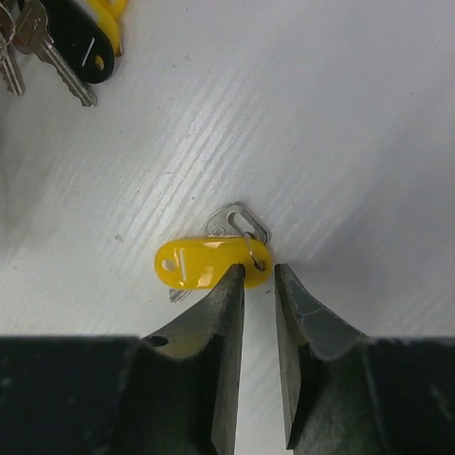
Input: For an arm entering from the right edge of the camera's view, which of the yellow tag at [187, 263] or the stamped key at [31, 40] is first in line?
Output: the yellow tag
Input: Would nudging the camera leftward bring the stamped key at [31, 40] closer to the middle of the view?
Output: yes
